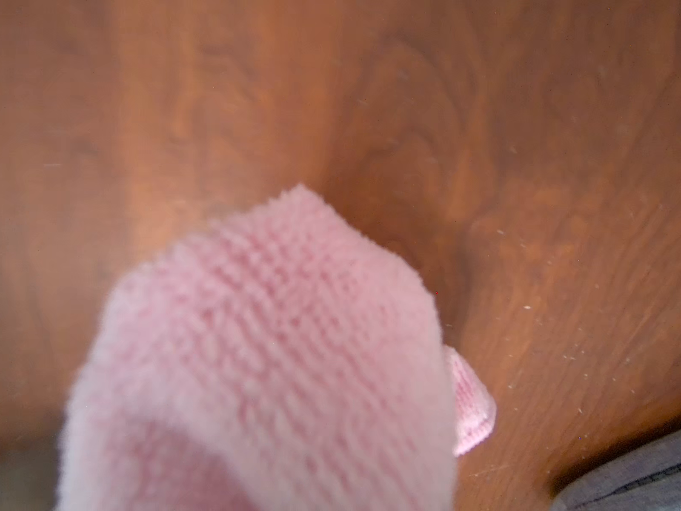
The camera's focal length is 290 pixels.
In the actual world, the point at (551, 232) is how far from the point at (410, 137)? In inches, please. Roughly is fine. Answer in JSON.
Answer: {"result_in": 3}
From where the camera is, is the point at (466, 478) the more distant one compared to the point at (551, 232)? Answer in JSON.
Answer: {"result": true}
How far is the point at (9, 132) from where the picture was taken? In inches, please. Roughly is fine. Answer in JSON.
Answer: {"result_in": 5}
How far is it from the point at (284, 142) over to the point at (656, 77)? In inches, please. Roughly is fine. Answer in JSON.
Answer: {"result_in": 6}
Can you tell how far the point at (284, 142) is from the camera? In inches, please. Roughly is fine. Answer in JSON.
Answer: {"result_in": 5}
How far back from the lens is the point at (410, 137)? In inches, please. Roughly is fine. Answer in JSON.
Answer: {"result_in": 5}
